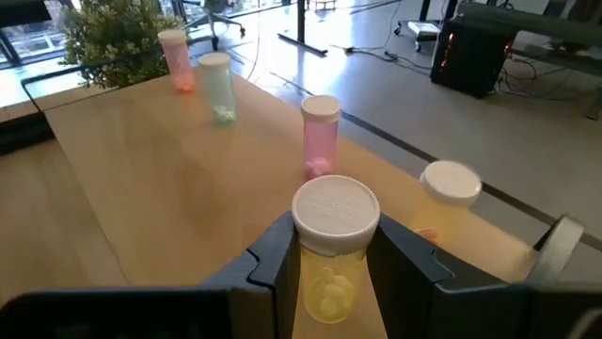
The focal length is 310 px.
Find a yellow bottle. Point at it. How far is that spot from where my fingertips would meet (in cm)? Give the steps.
Where the fingertips would meet: pixel (337, 221), depth ~ 10.9 cm
Yellow bottle: pixel (450, 182), depth ~ 14.3 cm
Ahead = object depth - fingertip depth = 14.3 - 10.9 = 3.4 cm
Right of the fingertips ~ 5.7 cm
Down from the fingertips ~ -1.3 cm
Distance = sqrt(ahead**2 + right**2 + down**2) = sqrt(3.4**2 + 5.7**2 + (-1.3)**2) = 6.8 cm
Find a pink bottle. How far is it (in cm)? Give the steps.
Location: (321, 107)
Opposite edges: (304, 137), (336, 137)
Size in pixels = 336 - 304 = 32 px
Physical size ~ 2.2 cm
Depth = focal length * physical size / size in pixels = 310 * 2.2 / 32 = 21.3 cm
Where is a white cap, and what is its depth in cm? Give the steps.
Location: (335, 202)
Opposite edges: (295, 223), (378, 206)
Size in pixels = sqrt((378 - 295)**2 + (223 - 206)**2) = 85 px
Physical size ~ 2.5 cm
Depth = focal length * physical size / size in pixels = 310 * 2.5 / 85 = 9.1 cm
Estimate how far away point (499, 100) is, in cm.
235.3
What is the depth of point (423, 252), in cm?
7.2
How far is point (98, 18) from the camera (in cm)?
41.3
